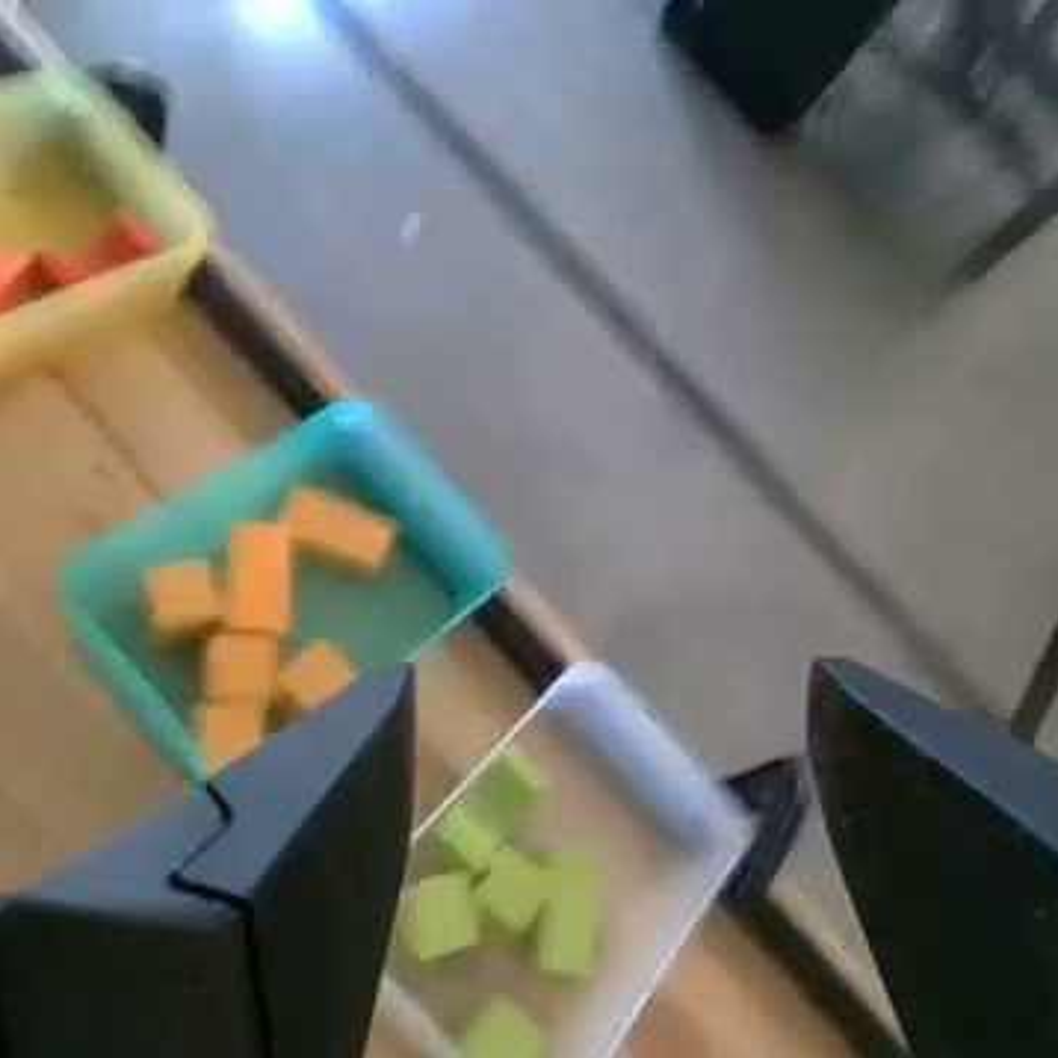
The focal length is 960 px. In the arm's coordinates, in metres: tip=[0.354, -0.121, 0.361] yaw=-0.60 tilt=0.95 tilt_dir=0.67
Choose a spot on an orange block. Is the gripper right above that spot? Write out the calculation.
Orange block: at (261, 542)
Where the gripper would land: (221, 989)
Error right in the picture ~ -0.016 m, ignoring height (the point only appears right of the landing spot because of the viewpoint)
Error up in the picture ~ 0.206 m
Picture right, in the arm's axes = (cos(yaw), sin(yaw)) = (cos(-0.60), sin(-0.60)) = (0.825, -0.565)
Picture up, in the arm's axes = (-sin(yaw), cos(yaw)) = (0.565, 0.825)
Move = error right * picture right + error up * picture up = -0.016 * (0.825, -0.565) + 0.206 * (0.565, 0.825) = (0.103, 0.179) m
Goal = tip + move = (0.354, -0.121) + (0.103, 0.179) = (0.457, 0.058) m
Length of the move = sqrt(0.103**2 + 0.179**2) = 0.207 m
Lined up (within 0.02 m)? 0.207 >= 0.02, so no
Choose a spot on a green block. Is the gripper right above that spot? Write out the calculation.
Green block: at (438, 914)
Where the gripper would land: (221, 989)
Error right in the picture ~ 0.098 m
Error up in the picture ~ 0.038 m
Picture right, in the arm's axes = (cos(yaw), sin(yaw)) = (cos(-0.60), sin(-0.60)) = (0.825, -0.565)
Picture up, in the arm's axes = (-sin(yaw), cos(yaw)) = (0.565, 0.825)
Move = error right * picture right + error up * picture up = 0.098 * (0.825, -0.565) + 0.038 * (0.565, 0.825) = (0.102, -0.024) m
Goal = tip + move = (0.354, -0.121) + (0.102, -0.024) = (0.456, -0.145) m
Length of the move = sqrt(0.102**2 + (-0.024)**2) = 0.105 m
Lined up (within 0.02 m)? 0.105 >= 0.02, so no
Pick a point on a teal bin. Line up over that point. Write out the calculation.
Teal bin: at (347, 453)
Where the gripper would land: (221, 989)
Error right in the picture ~ 0.020 m
Error up in the picture ~ 0.270 m
Picture right, in the arm's axes = (cos(yaw), sin(yaw)) = (cos(-0.60), sin(-0.60)) = (0.825, -0.565)
Picture up, in the arm's axes = (-sin(yaw), cos(yaw)) = (0.565, 0.825)
Move = error right * picture right + error up * picture up = 0.020 * (0.825, -0.565) + 0.270 * (0.565, 0.825) = (0.169, 0.211) m
Goal = tip + move = (0.354, -0.121) + (0.169, 0.211) = (0.523, 0.090) m
Length of the move = sqrt(0.169**2 + 0.211**2) = 0.270 m
Lined up before moving (within 0.02 m)? 0.270 >= 0.02, so no
